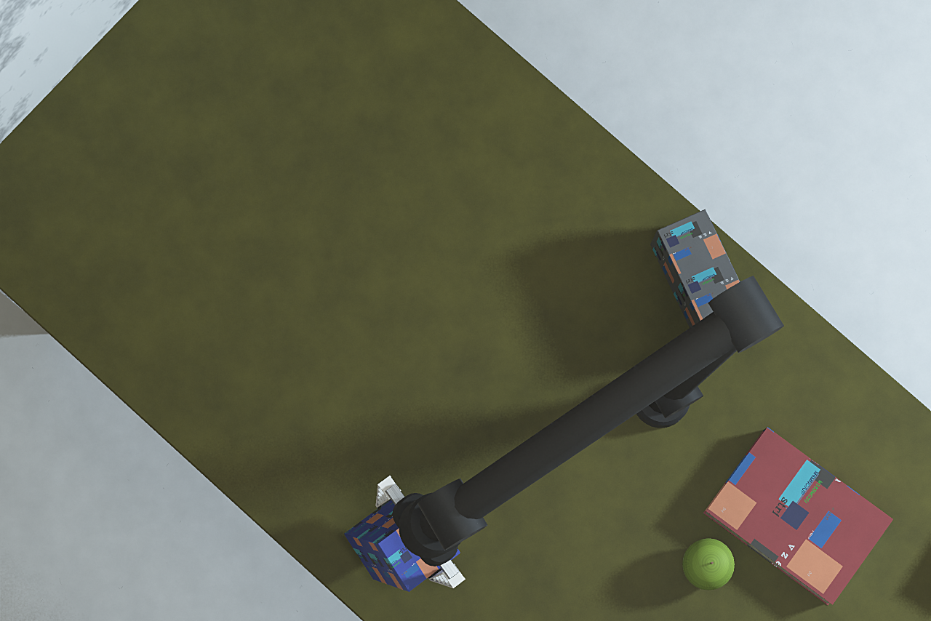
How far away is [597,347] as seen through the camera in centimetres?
256.1

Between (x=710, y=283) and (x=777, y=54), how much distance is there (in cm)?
113.9

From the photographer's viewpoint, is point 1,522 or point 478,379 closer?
point 478,379

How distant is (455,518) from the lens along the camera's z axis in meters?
2.14

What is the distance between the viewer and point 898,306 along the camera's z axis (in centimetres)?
345.2

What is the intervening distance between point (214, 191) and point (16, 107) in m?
0.26

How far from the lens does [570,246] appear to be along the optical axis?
8.472 ft

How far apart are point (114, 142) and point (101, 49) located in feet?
0.40

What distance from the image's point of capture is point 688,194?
3.48 metres

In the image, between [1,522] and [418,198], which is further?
[1,522]

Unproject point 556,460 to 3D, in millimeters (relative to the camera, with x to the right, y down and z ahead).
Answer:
(92, 153, 2099)

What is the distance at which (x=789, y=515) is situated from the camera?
249.7 cm

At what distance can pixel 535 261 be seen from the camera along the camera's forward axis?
2579 millimetres

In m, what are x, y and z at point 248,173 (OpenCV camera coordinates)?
(-0.273, -0.172, 2.595)

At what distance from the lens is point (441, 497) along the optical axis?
214.7 centimetres

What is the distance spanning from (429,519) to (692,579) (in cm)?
45.4
